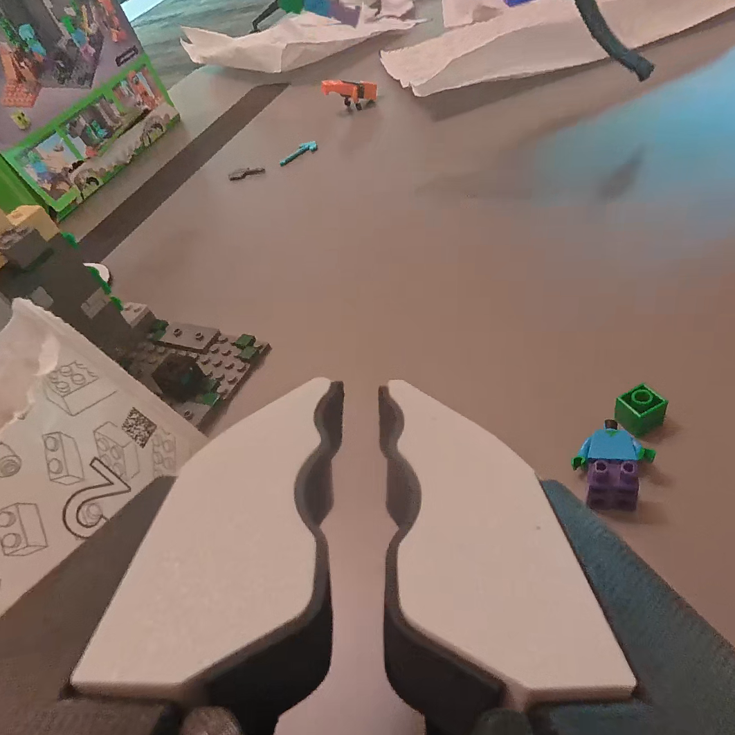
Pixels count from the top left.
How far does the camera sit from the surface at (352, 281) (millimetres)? Roughly 314 millimetres from the viewpoint.
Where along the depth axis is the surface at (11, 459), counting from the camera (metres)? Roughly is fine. The camera is 0.15 metres from the surface at (11, 459).
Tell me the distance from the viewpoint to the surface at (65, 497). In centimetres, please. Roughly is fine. About 16 centimetres from the camera.
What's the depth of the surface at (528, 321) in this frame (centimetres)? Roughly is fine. About 26 centimetres.
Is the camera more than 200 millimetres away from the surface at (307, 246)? yes
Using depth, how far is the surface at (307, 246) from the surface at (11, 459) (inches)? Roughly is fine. I get 9 inches.
